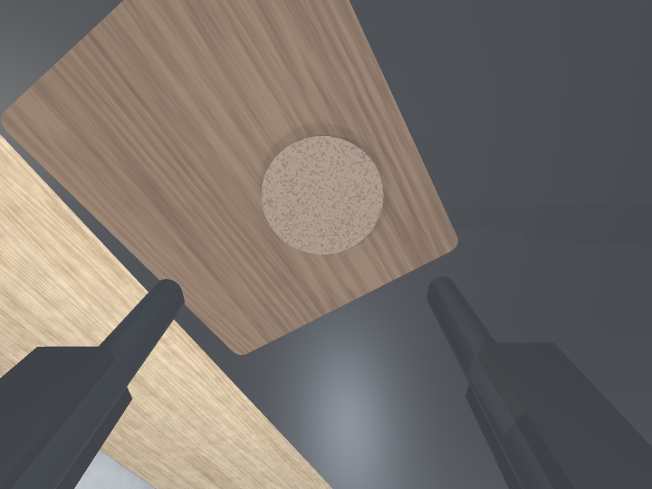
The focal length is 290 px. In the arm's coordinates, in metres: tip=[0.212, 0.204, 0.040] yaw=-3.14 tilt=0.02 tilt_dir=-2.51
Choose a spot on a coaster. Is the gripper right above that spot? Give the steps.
Coaster: pixel (322, 195)
Where the gripper would land: (311, 209)
Offset right in the picture ≈ 0.009 m
Offset up in the picture ≈ 0.011 m
Picture right, in the arm's axes = (cos(yaw), sin(yaw)) = (cos(-3.14), sin(-3.14)) = (-1.000, -0.002)
Picture up, in the arm's axes = (-sin(yaw), cos(yaw)) = (0.002, -1.000)
Move = offset right × picture right + offset up × picture up = 0.009 × (-1.000, -0.002) + 0.011 × (0.002, -1.000) = (-0.009, -0.011) m
Goal = tip + move = (0.212, 0.204) + (-0.009, -0.011) = (0.203, 0.193) m
Distance to move = √((-0.009)² + (-0.011)²) = 0.014 m
Lined up (within 0.02 m)? 0.014 < 0.02, so yes
